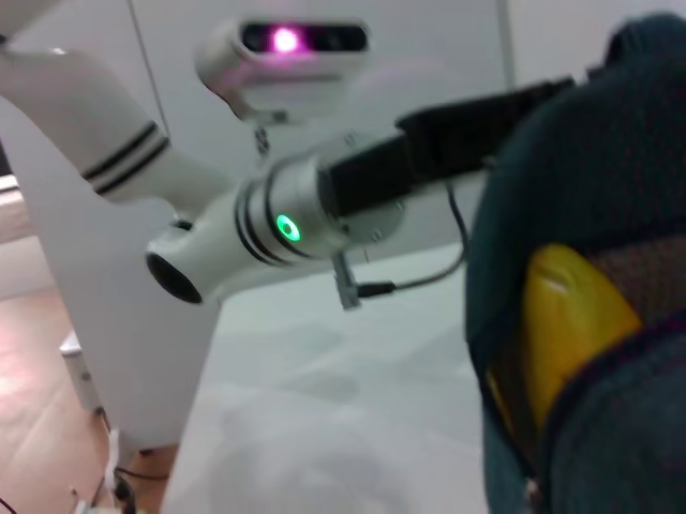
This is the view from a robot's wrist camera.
Relative to the camera, the point at x=277, y=330 sits at a depth of 0.6 m.
Relative to the camera, the point at x=51, y=336 sits at a depth of 2.6 m.
Relative to the camera, the point at x=104, y=271 sits at a depth of 1.4 m.
Relative to the camera, the point at x=61, y=426 sits at a depth of 1.9 m.
Relative to the camera, the point at x=13, y=319 sits at a depth of 2.9 m.
Relative to the camera, the point at x=45, y=327 sits at a depth of 2.7 m.
The range from the camera to the point at x=85, y=281 is 1.4 m.
